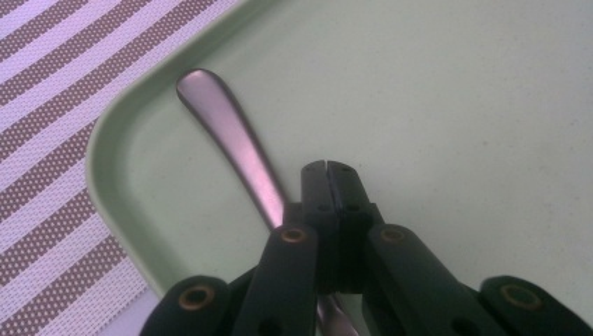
### Give me the depth of the metal utensil handle @ x=224, y=126.
Around 117 millimeters

### How far away from the viewer does the surface at x=79, y=102 sit?
Around 130 millimeters

### Tell me how far it is between the surface at x=409, y=96 and the metal utensil handle @ x=224, y=126.
Around 74 millimeters

### Quick one: depth of the surface at x=468, y=29?
Around 127 millimeters

